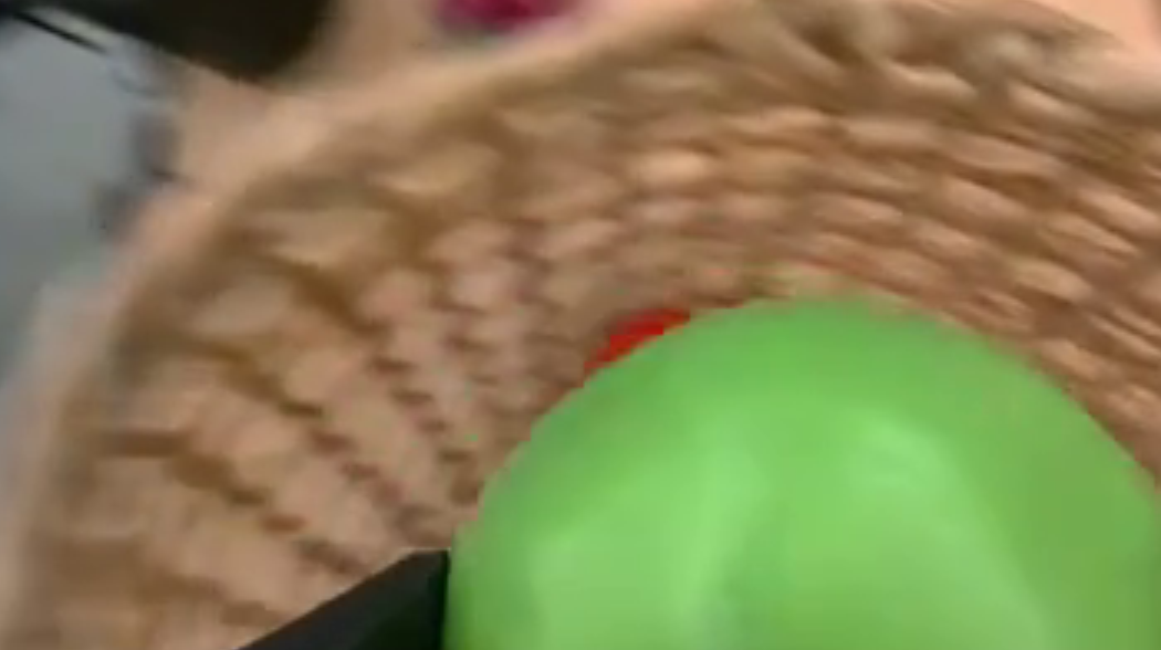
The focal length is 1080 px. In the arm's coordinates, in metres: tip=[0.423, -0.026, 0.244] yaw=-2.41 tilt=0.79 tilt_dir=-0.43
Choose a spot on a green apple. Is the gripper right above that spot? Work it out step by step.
Green apple: pixel (827, 631)
Going straight down, the gripper lands at: (836, 588)
Offset right in the picture ≈ 0.008 m
Offset up in the picture ≈ -0.009 m
Picture right, in the arm's axes = (cos(yaw), sin(yaw)) = (cos(-2.41), sin(-2.41)) = (-0.744, -0.668)
Picture up, in the arm's axes = (-sin(yaw), cos(yaw)) = (0.668, -0.744)
Move = offset right · picture right + offset up · picture up = 0.008 · (-0.744, -0.668) + (-0.009) · (0.668, -0.744) = (-0.012, 0.001) m
Target = tip + move = (0.423, -0.026) + (-0.012, 0.001) = (0.411, -0.025) m
Distance to move = √((-0.012)² + 0.001²) = 0.012 m
Lined up (within 0.02 m)? 0.012 < 0.02, so yes
